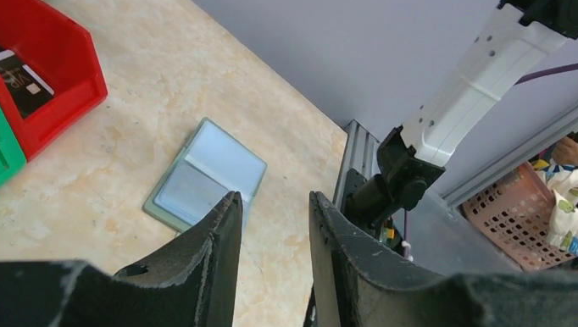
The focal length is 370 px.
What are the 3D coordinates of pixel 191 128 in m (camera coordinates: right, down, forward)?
(-0.126, -0.046, 0.467)

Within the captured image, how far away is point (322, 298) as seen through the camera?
0.343 feet

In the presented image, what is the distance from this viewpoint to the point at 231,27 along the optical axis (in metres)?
0.794

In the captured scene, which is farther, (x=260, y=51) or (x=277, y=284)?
(x=260, y=51)

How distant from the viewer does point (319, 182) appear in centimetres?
58.2

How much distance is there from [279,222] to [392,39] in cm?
48.6

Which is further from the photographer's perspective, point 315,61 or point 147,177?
point 315,61

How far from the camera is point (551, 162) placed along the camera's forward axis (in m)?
0.855

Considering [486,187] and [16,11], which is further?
[486,187]

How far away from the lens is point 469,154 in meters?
0.832

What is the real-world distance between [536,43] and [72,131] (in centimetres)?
47.4

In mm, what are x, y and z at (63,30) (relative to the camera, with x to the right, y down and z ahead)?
(-206, -121, 320)

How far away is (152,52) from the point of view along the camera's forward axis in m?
0.513

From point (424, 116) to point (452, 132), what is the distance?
0.040 metres

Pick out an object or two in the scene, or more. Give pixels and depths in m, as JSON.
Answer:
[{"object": "card holder", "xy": [207, 171], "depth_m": 0.415}]

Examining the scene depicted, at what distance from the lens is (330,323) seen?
92mm

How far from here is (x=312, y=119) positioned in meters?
0.713

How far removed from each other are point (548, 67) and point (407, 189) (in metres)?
0.454
